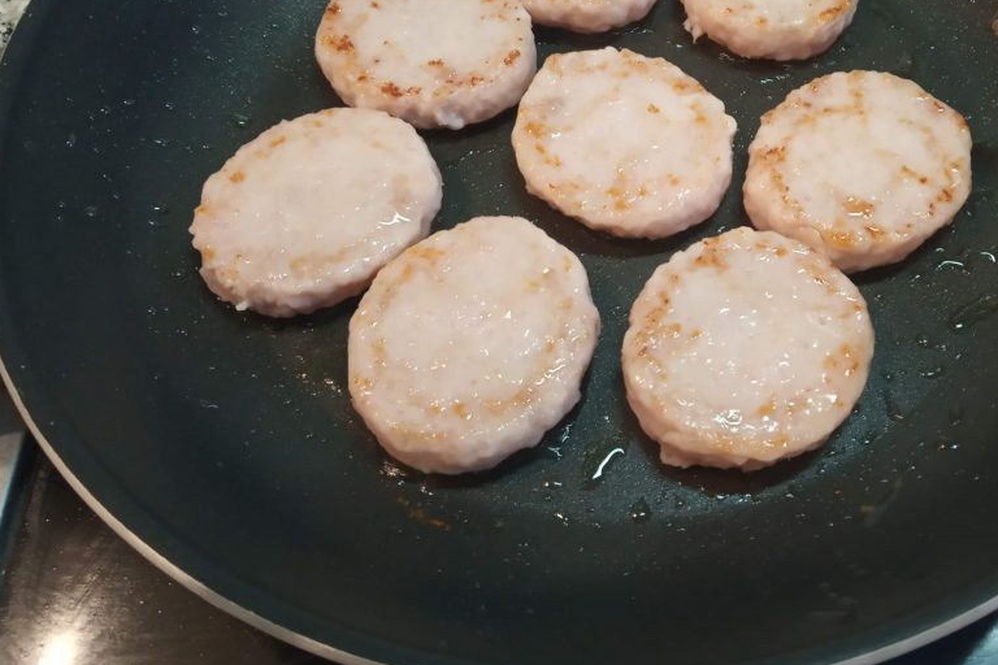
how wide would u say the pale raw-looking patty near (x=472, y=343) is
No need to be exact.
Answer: 0.07m
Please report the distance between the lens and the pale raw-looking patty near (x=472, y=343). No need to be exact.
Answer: 0.32m
